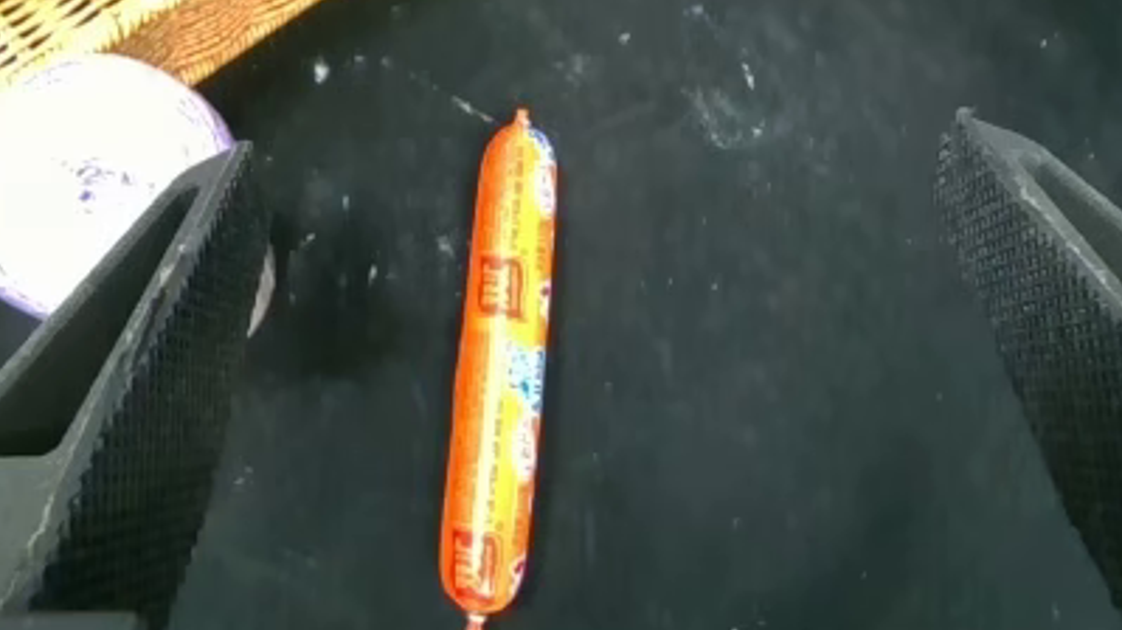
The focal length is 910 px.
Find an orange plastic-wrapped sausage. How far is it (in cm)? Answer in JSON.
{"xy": [493, 465], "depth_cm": 29.2}
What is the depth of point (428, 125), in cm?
35.0
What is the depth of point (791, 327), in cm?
35.8
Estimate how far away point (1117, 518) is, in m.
0.089
